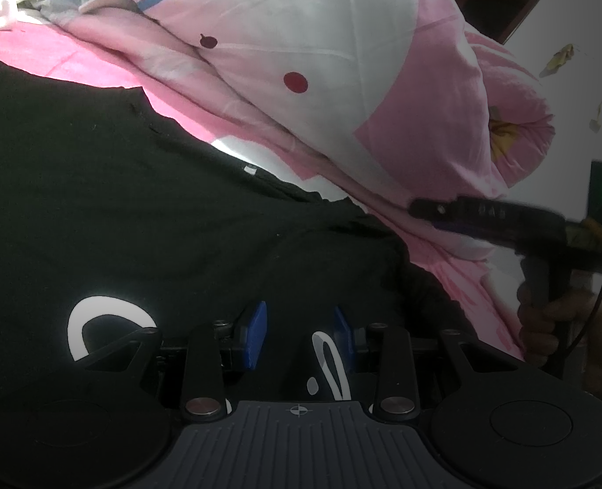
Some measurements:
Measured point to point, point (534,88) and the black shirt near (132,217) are 0.497 metres apart.
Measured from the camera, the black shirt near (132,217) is 0.140 metres away.
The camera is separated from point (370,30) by 0.205 metres.
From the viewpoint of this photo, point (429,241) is 0.436 metres away.
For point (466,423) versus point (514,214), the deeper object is point (514,214).
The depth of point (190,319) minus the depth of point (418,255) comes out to -0.257 metres.
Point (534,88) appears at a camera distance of 0.337 metres.
